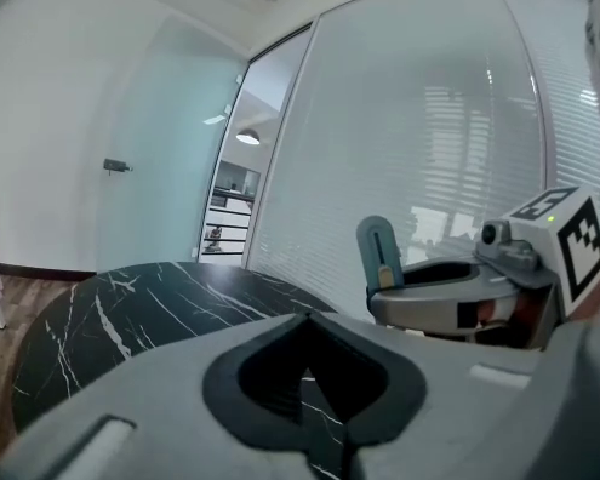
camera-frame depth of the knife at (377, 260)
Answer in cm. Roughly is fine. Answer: About 13 centimeters
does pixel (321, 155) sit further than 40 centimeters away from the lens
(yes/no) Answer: Yes
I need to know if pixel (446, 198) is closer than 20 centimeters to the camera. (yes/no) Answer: No
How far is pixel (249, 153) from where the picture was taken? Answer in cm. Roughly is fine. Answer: About 230 centimeters
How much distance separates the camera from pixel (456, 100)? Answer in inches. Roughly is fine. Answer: About 15 inches
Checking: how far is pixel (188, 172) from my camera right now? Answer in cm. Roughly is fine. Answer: About 147 centimeters
